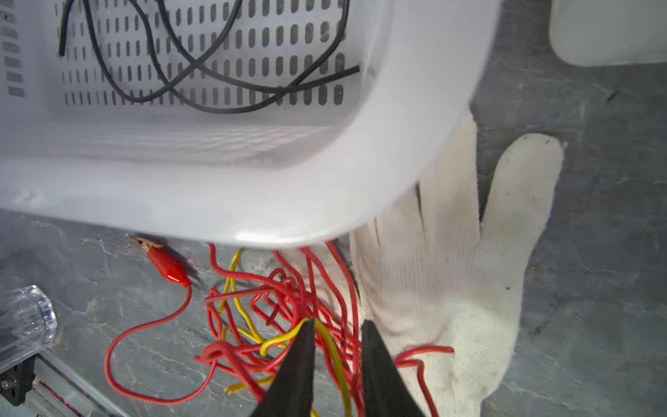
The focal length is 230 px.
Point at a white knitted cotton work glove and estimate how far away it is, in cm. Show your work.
Location: (441, 267)
Opposite edges: (351, 237), (523, 282)
Size in the image = sqrt((523 - 351)^2 + (282 - 237)^2) = 178 px
True size ≈ 9.2 cm
Distance = focal length * true size / size in the image = 230 * 9.2 / 178 = 11.9 cm
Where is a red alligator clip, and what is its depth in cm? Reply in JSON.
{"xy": [172, 271], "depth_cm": 18.1}
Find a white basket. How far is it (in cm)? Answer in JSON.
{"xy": [279, 176], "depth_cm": 4.3}
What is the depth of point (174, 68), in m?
0.16
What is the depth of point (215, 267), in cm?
17.2
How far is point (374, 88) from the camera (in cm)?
3.7
